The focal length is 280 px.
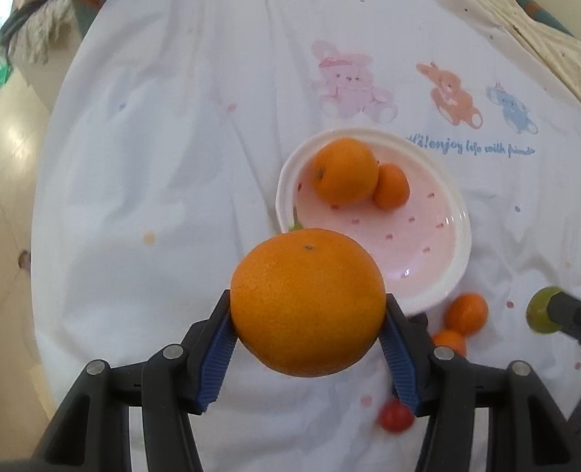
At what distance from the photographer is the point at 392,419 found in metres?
0.173

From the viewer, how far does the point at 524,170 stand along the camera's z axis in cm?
30.7

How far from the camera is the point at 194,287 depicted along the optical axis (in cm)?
20.2

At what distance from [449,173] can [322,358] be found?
11.71 inches

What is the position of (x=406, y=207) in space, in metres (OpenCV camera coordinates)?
(0.122, -0.030, 0.277)

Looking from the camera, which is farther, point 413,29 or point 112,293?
point 413,29

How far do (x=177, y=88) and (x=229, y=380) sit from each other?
11.93 inches

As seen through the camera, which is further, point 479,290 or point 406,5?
point 406,5

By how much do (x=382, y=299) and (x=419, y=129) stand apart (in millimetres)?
296

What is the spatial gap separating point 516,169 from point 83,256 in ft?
1.759

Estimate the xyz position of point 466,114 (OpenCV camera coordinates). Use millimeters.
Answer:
(263, -182, 333)

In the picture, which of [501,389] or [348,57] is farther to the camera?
[348,57]

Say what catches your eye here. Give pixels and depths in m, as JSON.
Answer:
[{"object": "white tablecloth", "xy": [197, 153], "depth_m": 0.244}, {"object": "pink spotted plate", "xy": [438, 235], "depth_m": 0.262}]

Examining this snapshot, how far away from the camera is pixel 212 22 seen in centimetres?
32.2

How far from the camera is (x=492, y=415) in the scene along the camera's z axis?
55 millimetres

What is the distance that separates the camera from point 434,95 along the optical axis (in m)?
0.336

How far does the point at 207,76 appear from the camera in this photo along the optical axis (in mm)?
287

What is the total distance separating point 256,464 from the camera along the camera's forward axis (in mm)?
158
